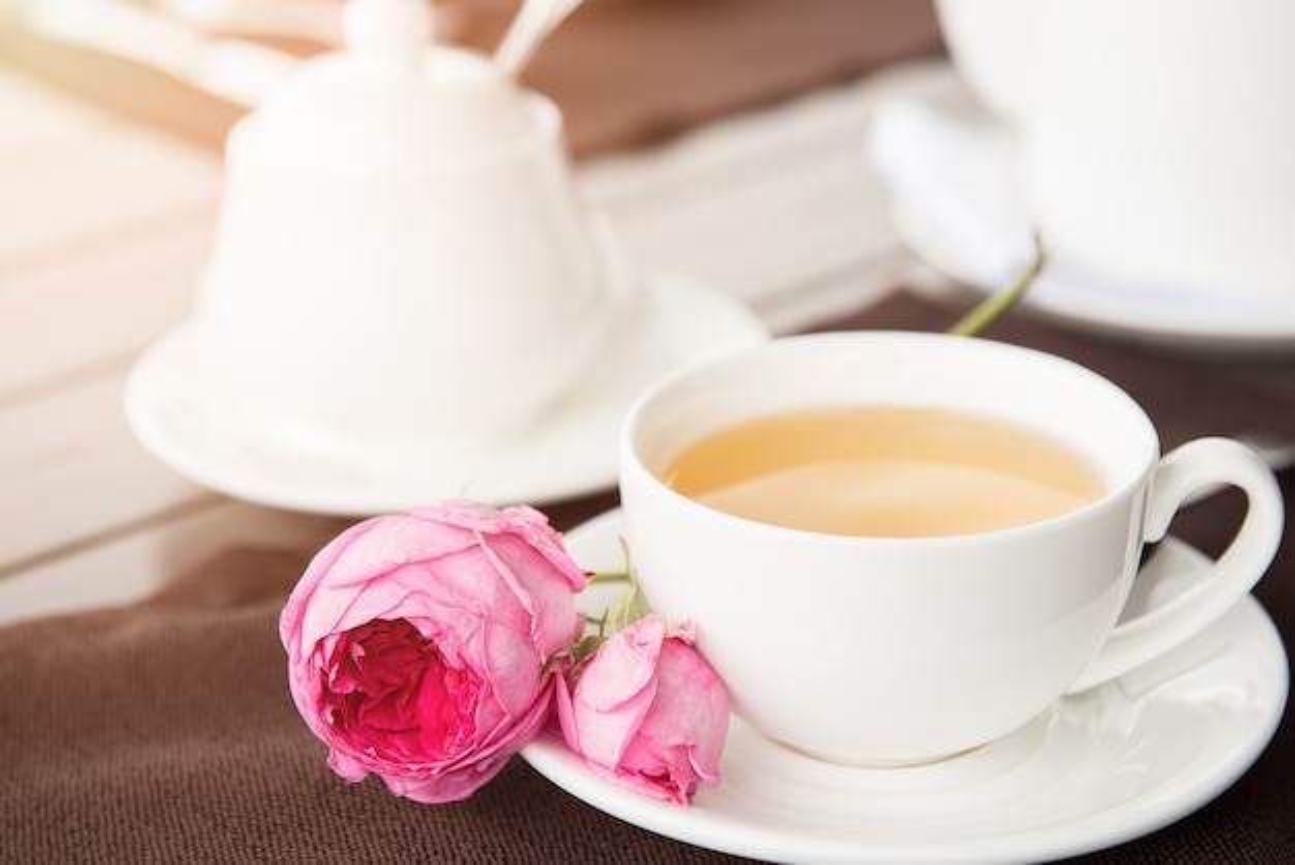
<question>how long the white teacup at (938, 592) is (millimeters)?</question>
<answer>around 112 mm</answer>
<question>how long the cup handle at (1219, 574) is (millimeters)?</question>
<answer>around 53 mm</answer>
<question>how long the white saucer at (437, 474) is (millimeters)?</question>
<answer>around 145 mm</answer>
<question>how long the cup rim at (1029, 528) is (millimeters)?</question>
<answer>around 94 mm</answer>
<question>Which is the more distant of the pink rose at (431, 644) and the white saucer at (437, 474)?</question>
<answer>the white saucer</answer>
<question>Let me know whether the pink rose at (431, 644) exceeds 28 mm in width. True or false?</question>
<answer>true</answer>
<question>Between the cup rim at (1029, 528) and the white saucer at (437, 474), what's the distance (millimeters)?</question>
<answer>around 195 mm</answer>
